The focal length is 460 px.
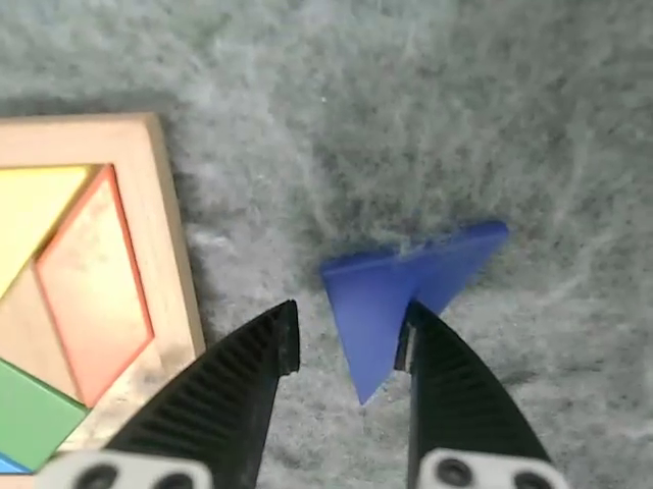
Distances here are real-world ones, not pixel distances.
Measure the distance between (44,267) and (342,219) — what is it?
75 mm

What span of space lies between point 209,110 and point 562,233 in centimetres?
9.1

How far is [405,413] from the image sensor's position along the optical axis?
0.471ft

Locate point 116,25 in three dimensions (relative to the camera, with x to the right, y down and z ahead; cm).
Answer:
(-4.7, -4.7, 9.8)

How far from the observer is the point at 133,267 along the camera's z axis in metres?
0.115

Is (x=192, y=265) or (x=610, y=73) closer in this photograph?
(x=610, y=73)

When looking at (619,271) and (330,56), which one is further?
(619,271)

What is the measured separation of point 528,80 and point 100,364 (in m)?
0.130

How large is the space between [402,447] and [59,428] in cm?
10.6

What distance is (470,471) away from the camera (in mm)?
73

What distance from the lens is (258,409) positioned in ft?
0.311

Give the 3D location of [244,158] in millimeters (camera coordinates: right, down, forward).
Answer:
(-22, -21, 110)

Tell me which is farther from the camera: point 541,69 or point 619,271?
point 619,271

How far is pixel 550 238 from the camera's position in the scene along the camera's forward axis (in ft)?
0.385

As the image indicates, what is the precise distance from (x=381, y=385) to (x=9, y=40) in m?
0.128

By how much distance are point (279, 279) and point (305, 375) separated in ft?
0.111

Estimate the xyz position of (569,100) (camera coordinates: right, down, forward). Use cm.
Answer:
(5.2, -3.2, 10.3)

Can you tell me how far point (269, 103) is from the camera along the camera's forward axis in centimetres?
10.4

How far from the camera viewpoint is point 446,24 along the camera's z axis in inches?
3.83

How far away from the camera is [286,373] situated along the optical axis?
0.388 ft

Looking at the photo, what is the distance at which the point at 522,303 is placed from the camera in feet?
0.412
